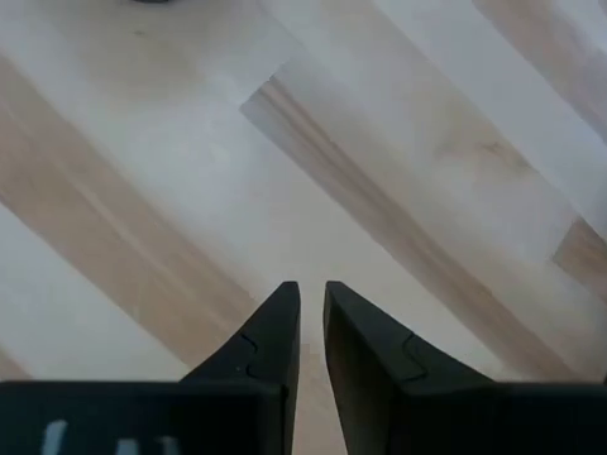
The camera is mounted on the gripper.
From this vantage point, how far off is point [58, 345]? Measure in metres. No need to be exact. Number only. 0.14
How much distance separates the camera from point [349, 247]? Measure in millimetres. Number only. 178
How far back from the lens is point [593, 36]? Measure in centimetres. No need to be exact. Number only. 23
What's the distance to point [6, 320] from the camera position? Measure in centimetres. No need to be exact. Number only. 14
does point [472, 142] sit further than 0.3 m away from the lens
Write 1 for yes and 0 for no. 0
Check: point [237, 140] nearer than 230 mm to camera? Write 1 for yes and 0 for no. 1
